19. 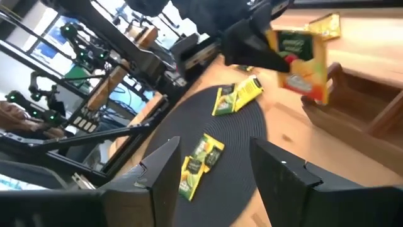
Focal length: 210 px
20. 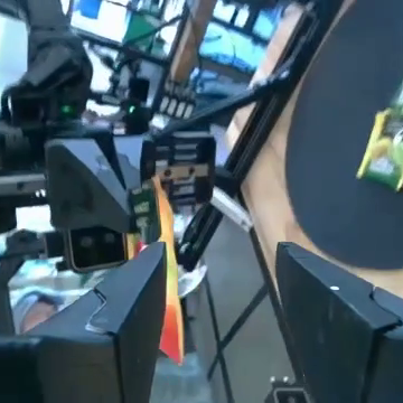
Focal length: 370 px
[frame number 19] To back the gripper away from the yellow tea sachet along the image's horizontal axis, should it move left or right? Left.
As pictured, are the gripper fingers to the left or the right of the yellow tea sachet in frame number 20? Left.
